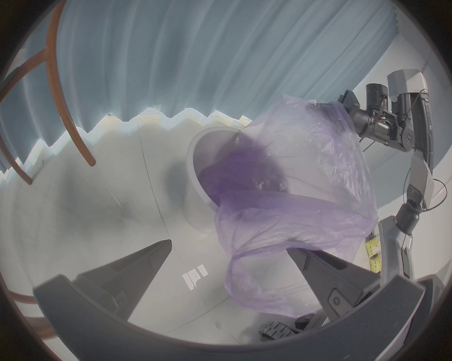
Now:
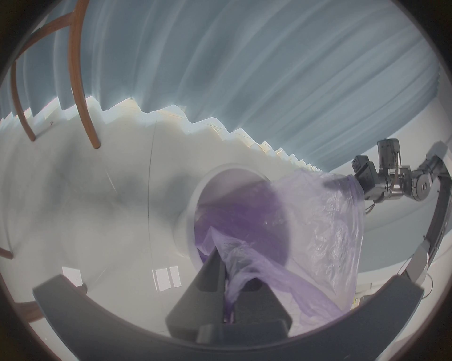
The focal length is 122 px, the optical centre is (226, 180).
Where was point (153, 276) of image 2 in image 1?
[178, 260]
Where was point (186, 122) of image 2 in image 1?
[165, 119]
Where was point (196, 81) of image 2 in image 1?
[163, 79]
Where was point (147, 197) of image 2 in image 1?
[151, 190]
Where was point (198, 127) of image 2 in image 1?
[177, 121]
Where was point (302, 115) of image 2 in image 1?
[269, 81]
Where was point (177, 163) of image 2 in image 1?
[169, 155]
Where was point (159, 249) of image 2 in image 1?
[176, 232]
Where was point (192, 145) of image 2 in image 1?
[177, 137]
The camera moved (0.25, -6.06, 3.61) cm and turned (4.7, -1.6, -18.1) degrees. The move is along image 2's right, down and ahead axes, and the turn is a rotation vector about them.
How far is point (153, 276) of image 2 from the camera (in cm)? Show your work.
Same point in image 1: (178, 260)
Lens distortion: too large to triangulate
Depth by eye ≈ 23.7 cm
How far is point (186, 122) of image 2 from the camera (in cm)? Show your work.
Same point in image 1: (165, 119)
Lens distortion: too large to triangulate
Depth by eye ≈ 51.7 cm
